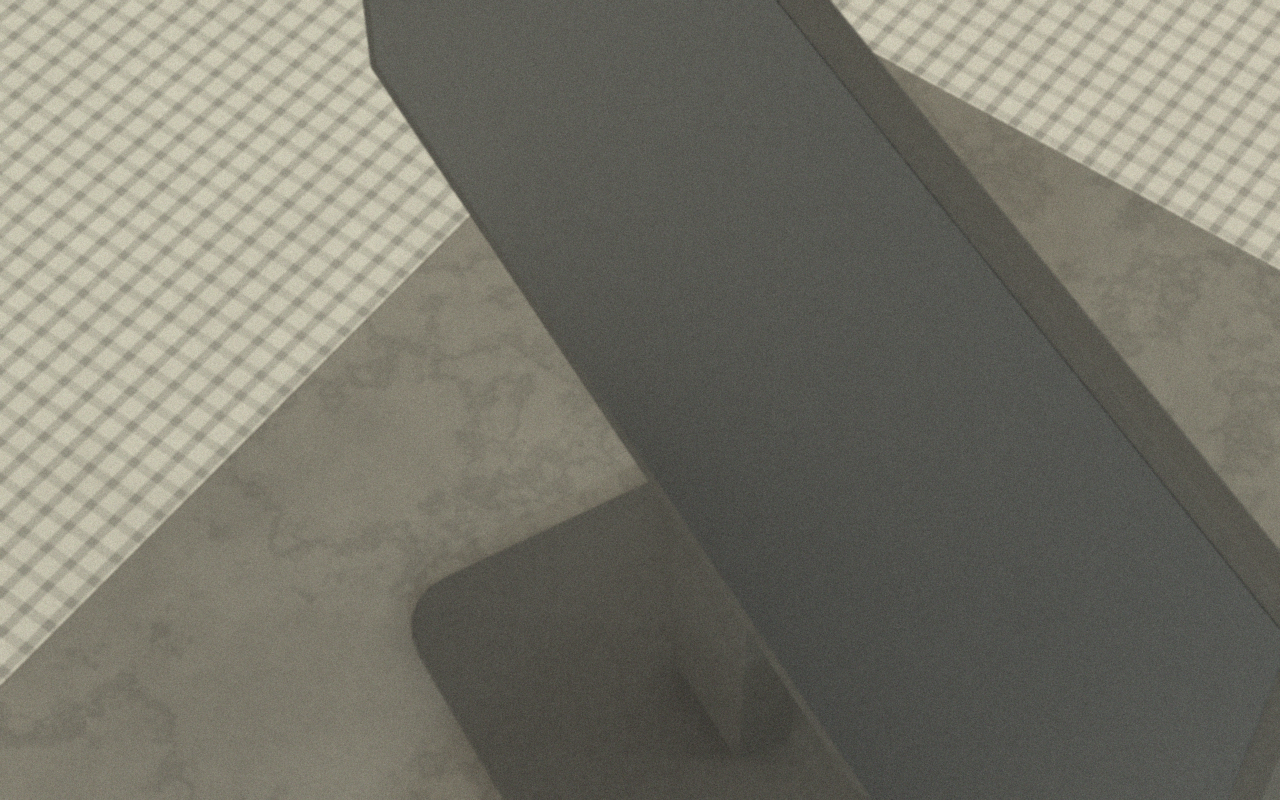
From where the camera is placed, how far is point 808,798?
1090 mm

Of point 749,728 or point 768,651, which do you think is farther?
point 749,728

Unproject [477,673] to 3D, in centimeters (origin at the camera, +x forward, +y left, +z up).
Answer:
(112.3, 6.8, -11.4)

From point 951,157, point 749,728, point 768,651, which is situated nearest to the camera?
point 951,157

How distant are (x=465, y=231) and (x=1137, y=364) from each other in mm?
318

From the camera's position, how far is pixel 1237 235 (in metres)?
2.069

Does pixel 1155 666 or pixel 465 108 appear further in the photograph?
pixel 465 108

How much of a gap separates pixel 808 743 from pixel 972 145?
0.341m

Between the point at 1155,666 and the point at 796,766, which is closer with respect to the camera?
the point at 1155,666

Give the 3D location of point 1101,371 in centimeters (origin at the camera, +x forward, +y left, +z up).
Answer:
(63.5, -10.9, 0.7)

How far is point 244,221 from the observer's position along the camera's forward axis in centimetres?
207.8

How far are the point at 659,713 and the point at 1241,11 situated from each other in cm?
127.3

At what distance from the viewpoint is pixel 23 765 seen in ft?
3.641

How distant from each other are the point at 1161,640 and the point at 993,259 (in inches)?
4.03

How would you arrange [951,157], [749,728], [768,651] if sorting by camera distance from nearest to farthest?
1. [951,157]
2. [768,651]
3. [749,728]

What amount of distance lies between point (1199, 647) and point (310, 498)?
0.607 metres

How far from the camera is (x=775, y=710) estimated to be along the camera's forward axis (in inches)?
42.58

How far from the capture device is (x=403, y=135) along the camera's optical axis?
6.979 ft

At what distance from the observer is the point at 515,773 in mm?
1097

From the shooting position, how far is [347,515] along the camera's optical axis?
3.870ft

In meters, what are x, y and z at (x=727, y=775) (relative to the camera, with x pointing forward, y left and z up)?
(1.096, -0.036, -0.153)

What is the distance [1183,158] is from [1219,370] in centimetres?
92.1

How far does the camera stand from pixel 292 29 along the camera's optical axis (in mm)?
2192
